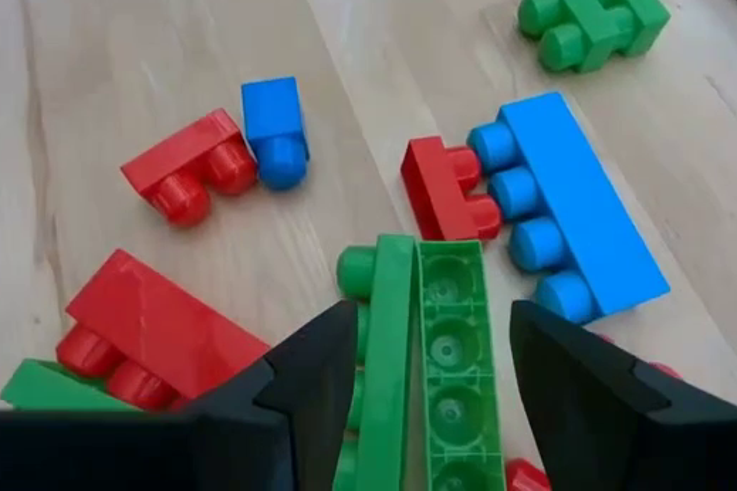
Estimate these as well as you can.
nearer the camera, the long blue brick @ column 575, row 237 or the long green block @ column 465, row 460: long green block
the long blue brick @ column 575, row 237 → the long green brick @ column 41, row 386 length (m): 0.26
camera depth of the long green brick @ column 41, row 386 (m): 0.20
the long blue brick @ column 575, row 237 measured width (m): 0.06
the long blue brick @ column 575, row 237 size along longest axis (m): 0.13
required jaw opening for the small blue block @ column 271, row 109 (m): 0.03
